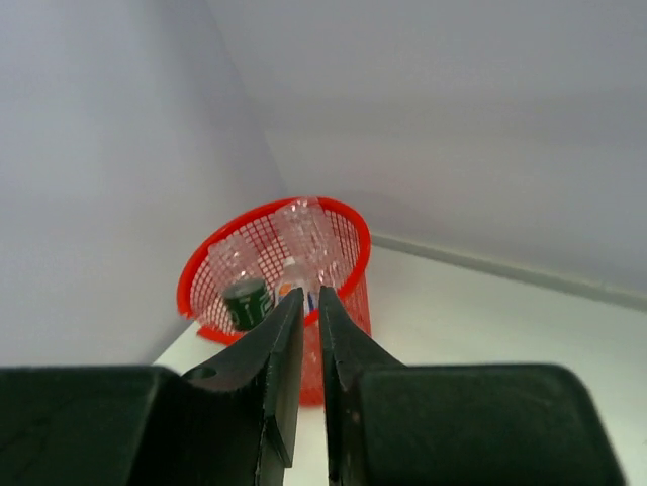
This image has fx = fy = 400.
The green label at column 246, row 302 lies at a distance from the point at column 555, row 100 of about 0.458 m.
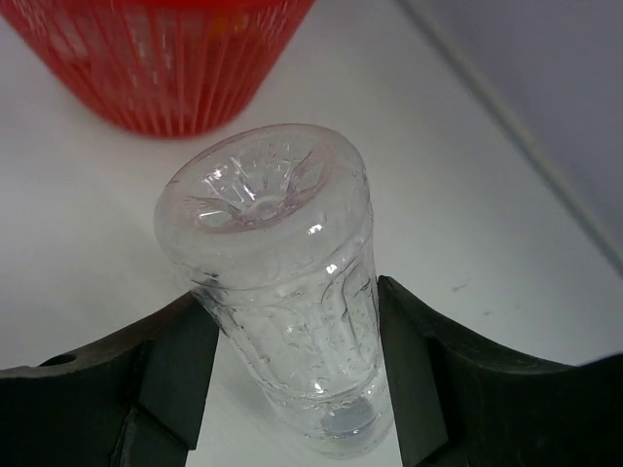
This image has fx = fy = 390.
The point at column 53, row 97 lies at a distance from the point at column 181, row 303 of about 0.294 m.
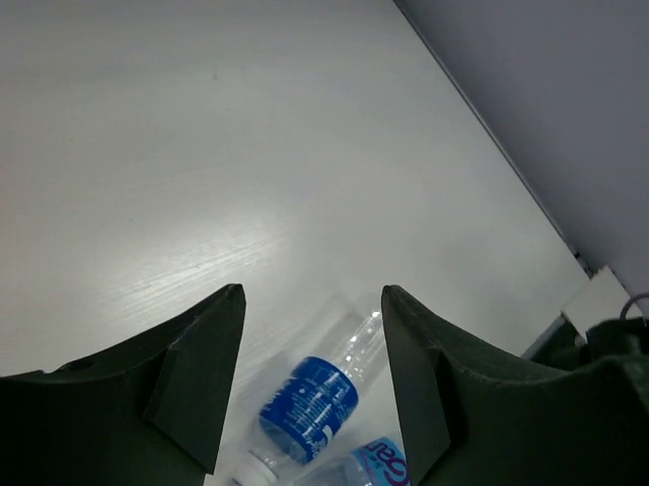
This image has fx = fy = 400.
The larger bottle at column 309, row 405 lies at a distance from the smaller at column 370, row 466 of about 0.075 m.
